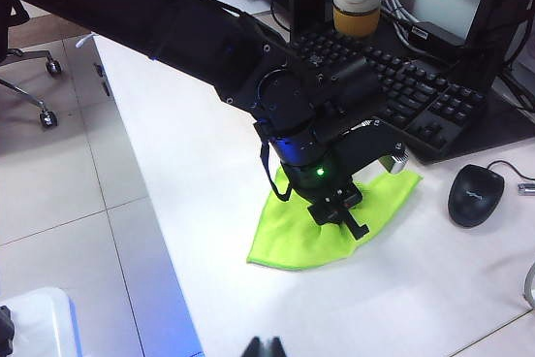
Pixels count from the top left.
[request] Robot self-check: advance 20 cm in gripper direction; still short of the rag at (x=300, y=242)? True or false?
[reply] True.
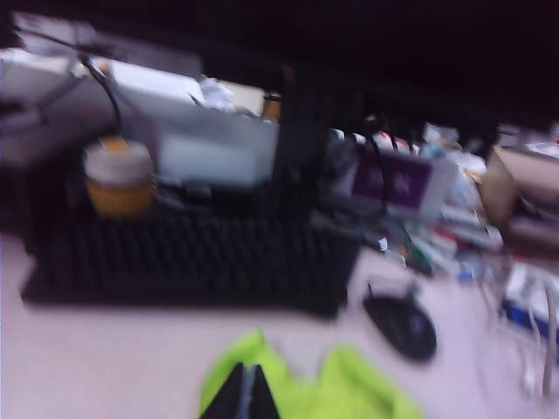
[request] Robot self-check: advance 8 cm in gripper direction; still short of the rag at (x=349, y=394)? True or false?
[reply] True.
